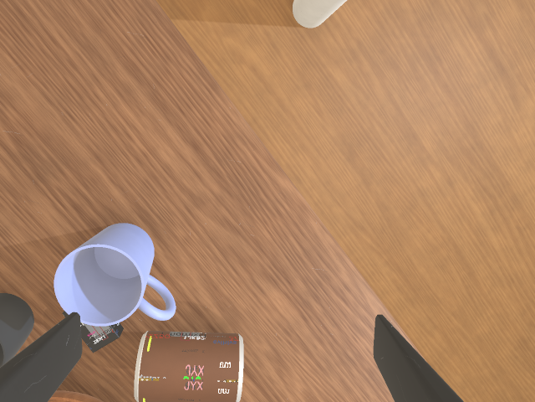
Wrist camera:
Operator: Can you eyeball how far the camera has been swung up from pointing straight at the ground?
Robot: Approximately 13 degrees
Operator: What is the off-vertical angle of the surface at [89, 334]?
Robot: Approximately 90 degrees
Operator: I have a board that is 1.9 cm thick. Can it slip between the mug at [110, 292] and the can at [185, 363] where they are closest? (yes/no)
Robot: Yes
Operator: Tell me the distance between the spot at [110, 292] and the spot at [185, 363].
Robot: Approximately 10.7 cm
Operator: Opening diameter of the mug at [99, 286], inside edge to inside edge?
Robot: Approximately 7.3 cm
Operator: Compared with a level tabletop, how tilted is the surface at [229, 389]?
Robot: Approximately 2 degrees
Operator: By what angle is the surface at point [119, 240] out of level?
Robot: Approximately 87 degrees
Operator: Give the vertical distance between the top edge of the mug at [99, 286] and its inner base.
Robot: Approximately 9.3 cm
